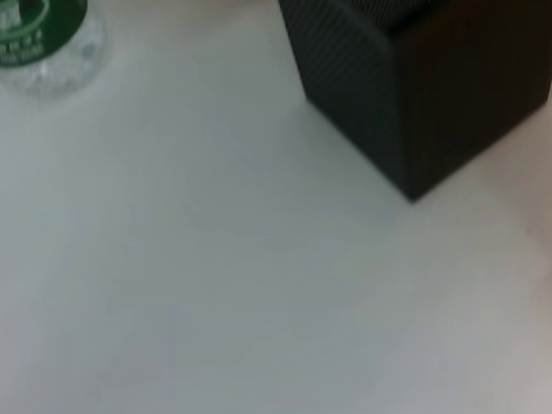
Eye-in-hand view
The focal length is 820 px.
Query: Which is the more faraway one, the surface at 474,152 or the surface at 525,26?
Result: The surface at 474,152
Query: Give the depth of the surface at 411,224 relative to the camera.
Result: ~323 mm
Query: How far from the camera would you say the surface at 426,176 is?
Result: ~314 mm
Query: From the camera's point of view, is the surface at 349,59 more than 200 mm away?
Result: Yep
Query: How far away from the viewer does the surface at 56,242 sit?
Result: ~351 mm
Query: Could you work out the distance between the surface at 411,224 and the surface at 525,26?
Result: ~89 mm
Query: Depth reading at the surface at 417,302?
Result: ~309 mm
